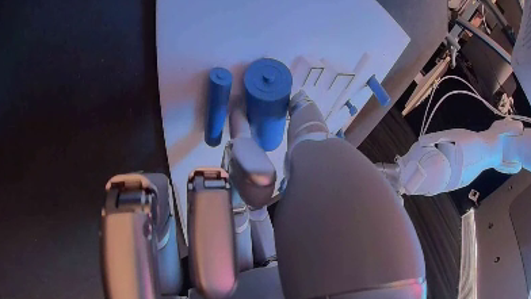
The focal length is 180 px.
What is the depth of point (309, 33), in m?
0.128
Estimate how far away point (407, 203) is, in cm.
135.4
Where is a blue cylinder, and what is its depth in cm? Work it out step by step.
Location: (268, 81)
Endpoints: (247, 104), (287, 104)
Apparent span = 287 − 247 = 40 px
Actual span ≈ 2.6 cm
Depth = focal length × actual span ÷ apparent span = 180 × 2.6 ÷ 40 = 11.7 cm
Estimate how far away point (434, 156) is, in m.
0.307
